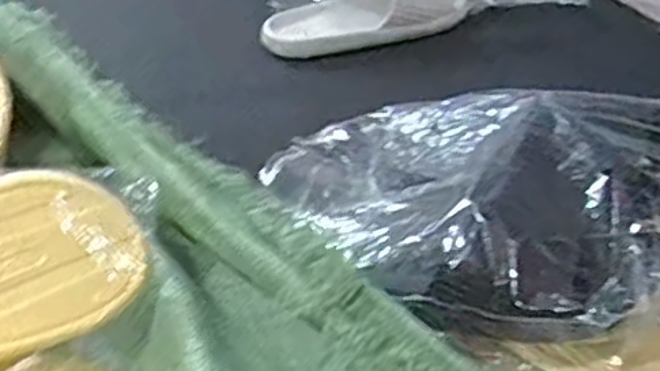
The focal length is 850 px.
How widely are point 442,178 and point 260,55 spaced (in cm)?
42.4

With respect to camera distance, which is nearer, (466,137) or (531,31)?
(466,137)

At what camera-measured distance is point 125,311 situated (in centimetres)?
56.9

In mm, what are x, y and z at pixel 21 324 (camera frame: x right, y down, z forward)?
(-192, 86, 517)

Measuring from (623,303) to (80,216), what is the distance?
33.9 cm

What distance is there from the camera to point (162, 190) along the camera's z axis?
588 millimetres

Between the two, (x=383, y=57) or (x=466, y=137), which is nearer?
(x=466, y=137)

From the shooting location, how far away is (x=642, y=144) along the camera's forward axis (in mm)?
598

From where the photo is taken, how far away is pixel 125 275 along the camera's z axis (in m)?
0.56

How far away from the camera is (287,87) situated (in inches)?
39.65

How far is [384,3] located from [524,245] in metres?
0.57

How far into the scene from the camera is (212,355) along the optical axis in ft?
1.72

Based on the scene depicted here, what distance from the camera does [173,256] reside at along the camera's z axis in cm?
62.0

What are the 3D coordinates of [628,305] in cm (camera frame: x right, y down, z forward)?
(17.4, 7.0, 50.1)

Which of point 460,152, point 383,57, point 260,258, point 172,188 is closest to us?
point 260,258

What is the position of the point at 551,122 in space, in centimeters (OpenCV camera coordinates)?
(15.7, -4.4, 61.2)

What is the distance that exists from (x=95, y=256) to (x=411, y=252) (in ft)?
0.68

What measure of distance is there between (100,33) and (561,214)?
26.05 inches

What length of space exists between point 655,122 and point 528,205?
5.61 inches

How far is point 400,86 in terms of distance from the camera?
1.00 meters

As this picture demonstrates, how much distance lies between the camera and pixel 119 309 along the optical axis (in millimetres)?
553

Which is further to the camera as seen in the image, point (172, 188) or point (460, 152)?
point (460, 152)

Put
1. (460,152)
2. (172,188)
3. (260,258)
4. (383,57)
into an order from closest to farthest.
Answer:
(260,258) → (172,188) → (460,152) → (383,57)
